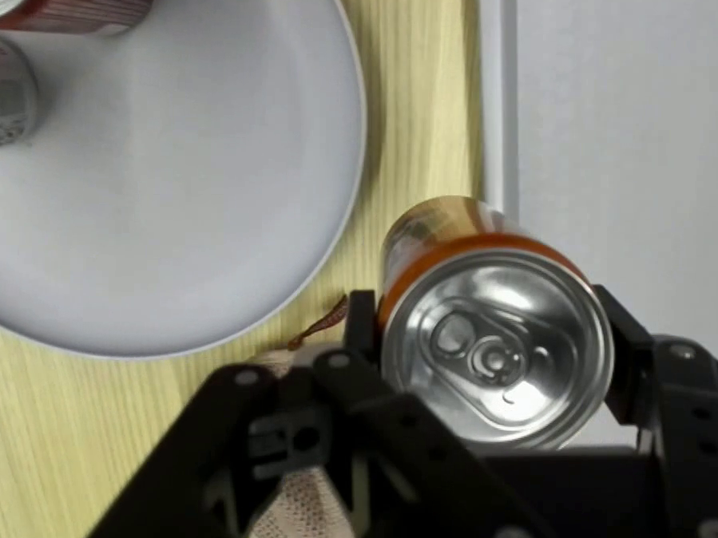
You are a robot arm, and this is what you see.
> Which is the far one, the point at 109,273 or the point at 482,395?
The point at 109,273
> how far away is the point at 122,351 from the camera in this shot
338 mm
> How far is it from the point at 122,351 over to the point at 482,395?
255 mm
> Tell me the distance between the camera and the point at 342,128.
292 mm
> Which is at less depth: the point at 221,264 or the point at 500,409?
The point at 500,409
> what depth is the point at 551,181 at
309 mm
